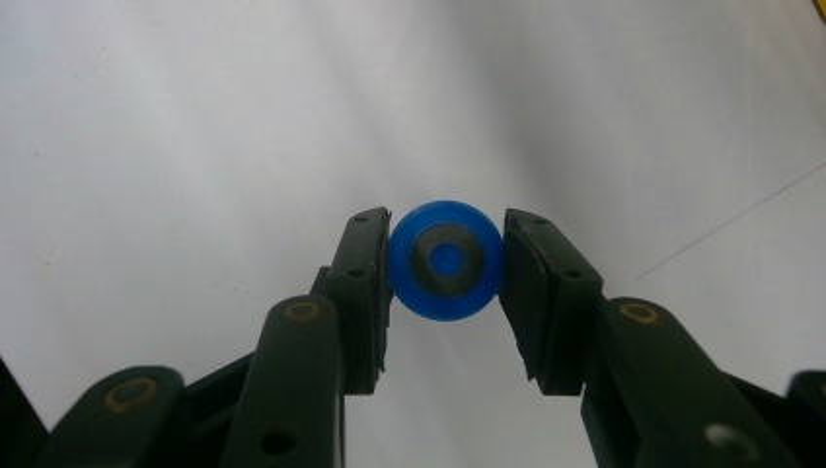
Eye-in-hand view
Prompt: Let me know whether the blue disc exceeds 4 cm in width.
Response: Nope.

